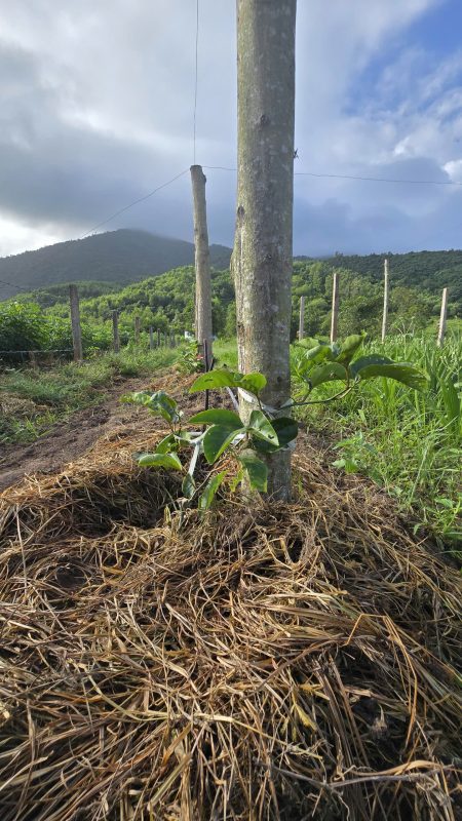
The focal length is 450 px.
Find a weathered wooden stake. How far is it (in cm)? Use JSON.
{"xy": [201, 258], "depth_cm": 478.2}
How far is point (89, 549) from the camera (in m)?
1.905
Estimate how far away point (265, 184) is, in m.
1.868
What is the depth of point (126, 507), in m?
2.045
